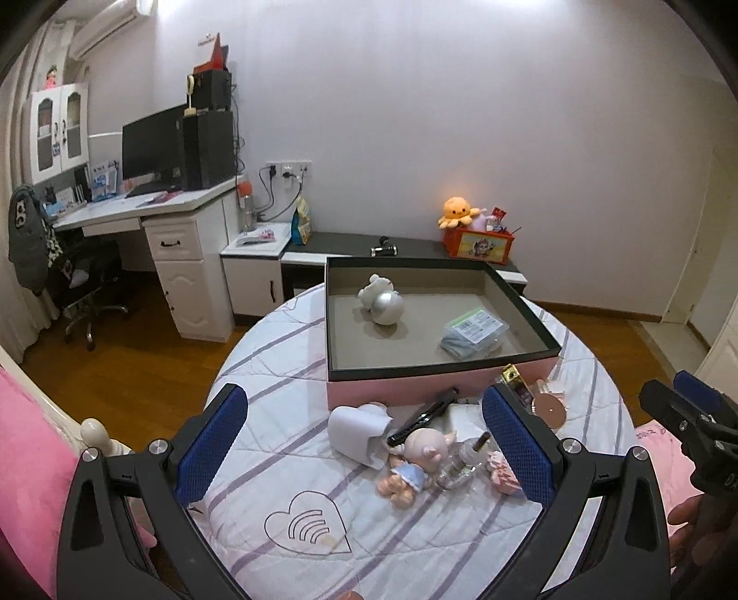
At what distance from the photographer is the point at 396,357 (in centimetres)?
34.4

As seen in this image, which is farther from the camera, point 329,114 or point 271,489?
point 329,114

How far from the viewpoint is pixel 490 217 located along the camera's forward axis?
126.0 centimetres

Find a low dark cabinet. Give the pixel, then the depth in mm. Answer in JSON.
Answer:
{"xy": [415, 249], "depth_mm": 1393}

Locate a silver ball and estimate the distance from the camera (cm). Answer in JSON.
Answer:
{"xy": [388, 309], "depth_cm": 37.1}

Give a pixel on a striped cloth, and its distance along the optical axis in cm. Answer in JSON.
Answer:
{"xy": [286, 369], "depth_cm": 31.5}

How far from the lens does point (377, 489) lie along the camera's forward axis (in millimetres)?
207

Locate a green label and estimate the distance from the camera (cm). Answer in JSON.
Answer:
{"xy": [473, 333], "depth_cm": 33.7}

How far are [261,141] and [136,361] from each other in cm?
132.8

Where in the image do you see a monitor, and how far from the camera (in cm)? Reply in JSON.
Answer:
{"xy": [152, 153], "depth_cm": 108.3}

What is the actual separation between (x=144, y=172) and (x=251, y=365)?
161.6cm

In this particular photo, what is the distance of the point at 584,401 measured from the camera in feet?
0.91

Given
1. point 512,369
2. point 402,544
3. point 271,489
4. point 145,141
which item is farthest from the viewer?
point 145,141

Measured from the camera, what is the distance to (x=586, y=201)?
1299mm

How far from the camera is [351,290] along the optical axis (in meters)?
0.46

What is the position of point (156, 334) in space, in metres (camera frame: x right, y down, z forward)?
(-1.171, 0.177, 1.305)

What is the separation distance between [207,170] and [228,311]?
27.83 inches

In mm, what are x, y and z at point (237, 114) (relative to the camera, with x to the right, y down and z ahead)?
(-655, -997, 1148)

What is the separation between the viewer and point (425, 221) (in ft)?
4.83

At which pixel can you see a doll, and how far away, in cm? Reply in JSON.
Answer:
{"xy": [415, 457], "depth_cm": 21.2}

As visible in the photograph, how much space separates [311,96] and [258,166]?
18.44 inches

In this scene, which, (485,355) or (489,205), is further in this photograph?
(489,205)

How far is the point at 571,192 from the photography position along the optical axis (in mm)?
1282
